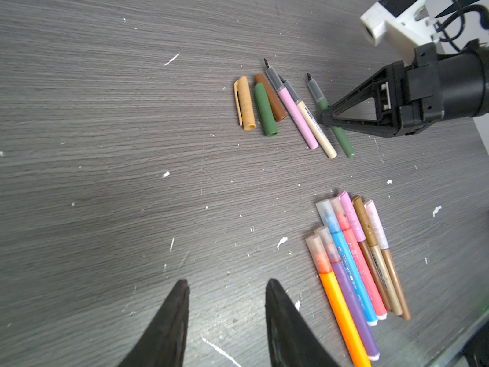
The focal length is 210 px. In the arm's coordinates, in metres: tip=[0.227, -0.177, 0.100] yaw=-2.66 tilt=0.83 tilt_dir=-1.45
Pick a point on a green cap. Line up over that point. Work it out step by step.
Green cap: at (268, 121)
Spot straight below the gripper: (185, 271)
Offset right in the image ≈ 0.083 m
Offset up in the image ≈ 0.143 m
Image right, in the arm's axes = (cos(yaw), sin(yaw)) = (cos(-2.66), sin(-2.66)) = (-0.886, -0.463)
Image up, in the arm's axes = (-sin(yaw), cos(yaw)) = (0.463, -0.886)
Move = offset right × image right + offset up × image up = 0.083 × (-0.886, -0.463) + 0.143 × (0.463, -0.886) = (-0.007, -0.165) m
Goal = tip + move = (0.227, -0.177) + (-0.007, -0.165) = (0.220, -0.342) m
Distance to move = √((-0.007)² + (-0.165)²) = 0.165 m
Lined up already (within 0.02 m)? 0.165 ≥ 0.02, so no
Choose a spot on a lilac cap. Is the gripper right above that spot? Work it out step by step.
Lilac cap: at (343, 196)
Spot straight below the gripper: (185, 271)
Offset right in the image ≈ 0.186 m
Offset up in the image ≈ 0.070 m
Image right, in the arm's axes = (cos(yaw), sin(yaw)) = (cos(-2.66), sin(-2.66)) = (-0.886, -0.463)
Image up, in the arm's axes = (-sin(yaw), cos(yaw)) = (0.463, -0.886)
Move = offset right × image right + offset up × image up = 0.186 × (-0.886, -0.463) + 0.070 × (0.463, -0.886) = (-0.132, -0.148) m
Goal = tip + move = (0.227, -0.177) + (-0.132, -0.148) = (0.095, -0.325) m
Distance to move = √((-0.132)² + (-0.148)²) = 0.198 m
Lined up (within 0.02 m)? 0.198 ≥ 0.02, so no
